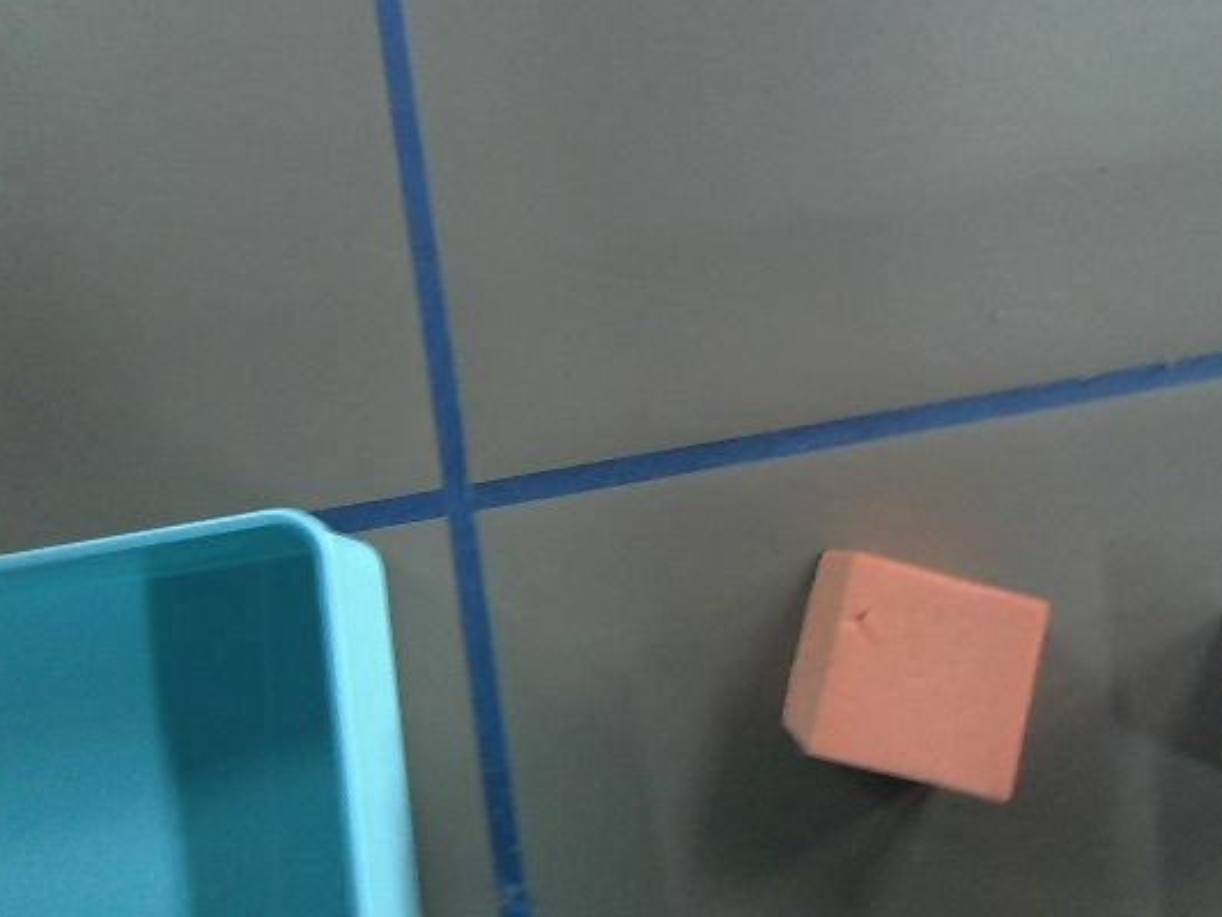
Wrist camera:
<question>Would the block near <915, 658> go between two walls 3 inches apart?
[a] Yes
[b] No</question>
<answer>[a]</answer>
<question>Compute the depth of the block near <915, 658> in camera coordinates.
[a] 20.8 inches
[b] 38.1 inches
[c] 11.4 inches</question>
<answer>[c]</answer>
